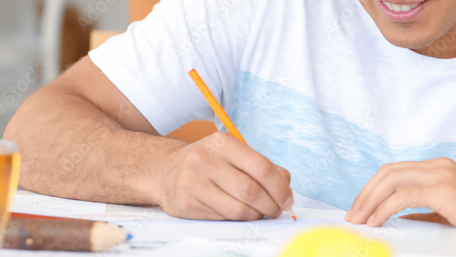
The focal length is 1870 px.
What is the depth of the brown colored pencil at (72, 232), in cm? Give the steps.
Opposite edges: (5, 229), (126, 240)
Physical span across the line of sight ≈ 8.9 cm
Span in pixels = √((126 − 5)² + (240 − 229)²) = 121 px
Depth = focal length × physical span ÷ span in pixels = 1870 × 8.9 ÷ 121 = 137.5 cm
